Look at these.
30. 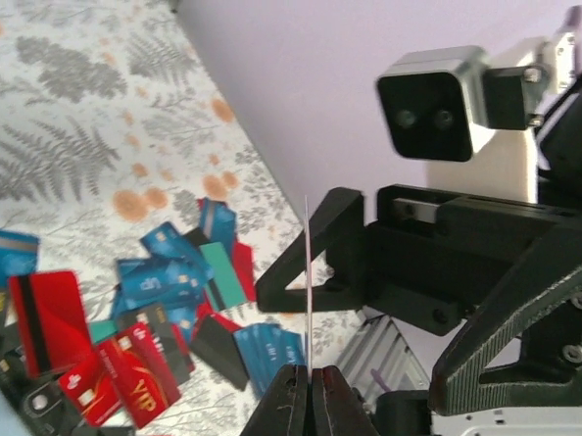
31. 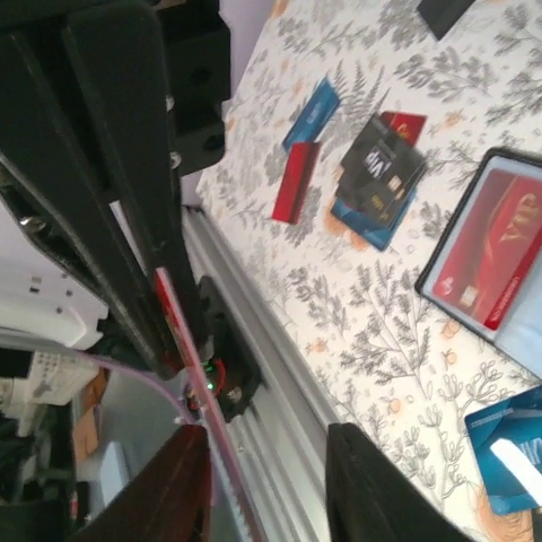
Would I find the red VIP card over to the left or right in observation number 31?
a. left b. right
b.
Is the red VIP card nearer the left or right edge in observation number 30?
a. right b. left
b.
